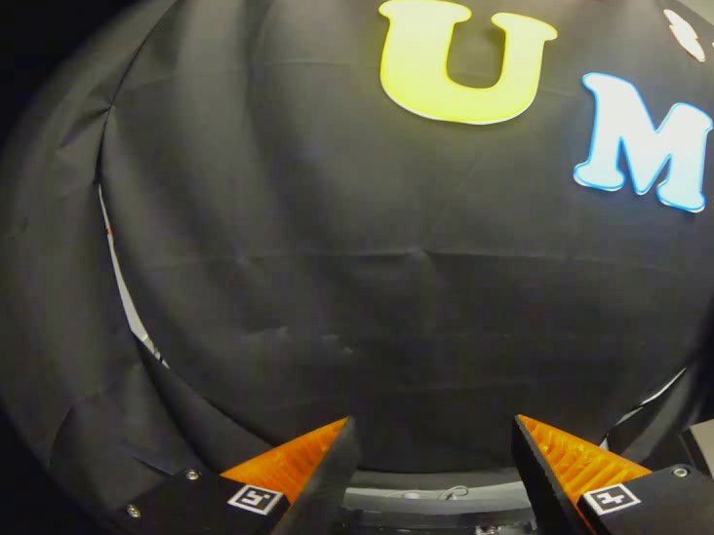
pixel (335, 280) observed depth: 58.3 cm.
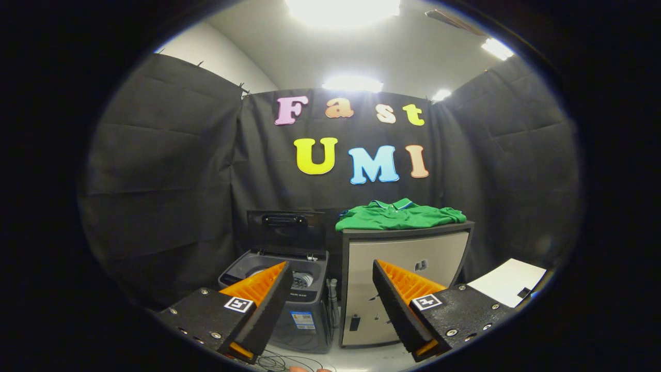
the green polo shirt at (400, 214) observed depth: 52.0 cm.
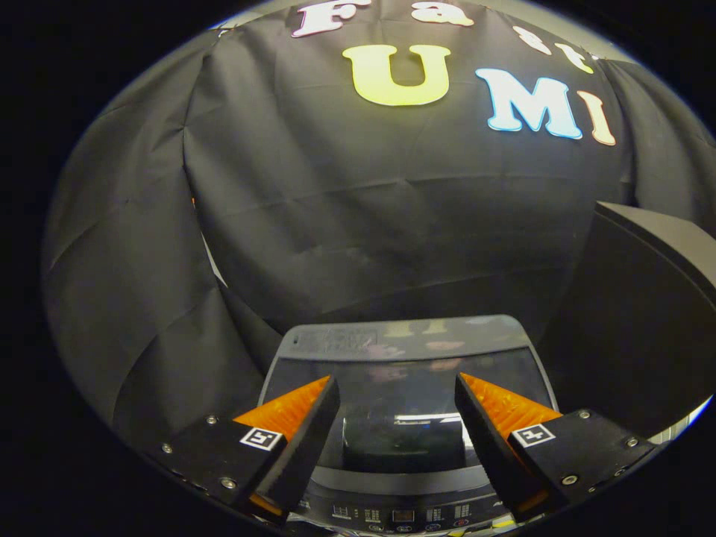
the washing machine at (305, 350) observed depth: 34.8 cm.
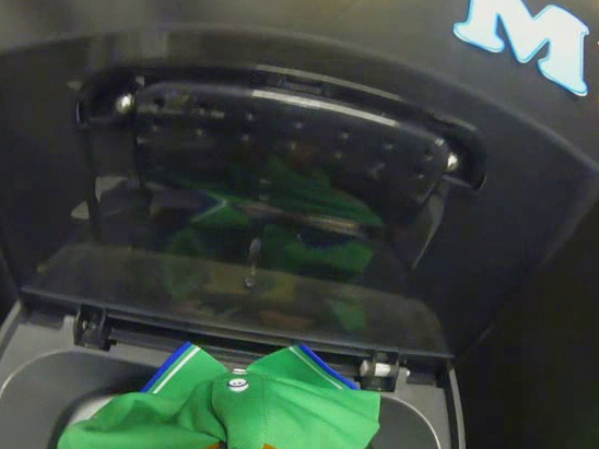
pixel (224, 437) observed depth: 11.8 cm.
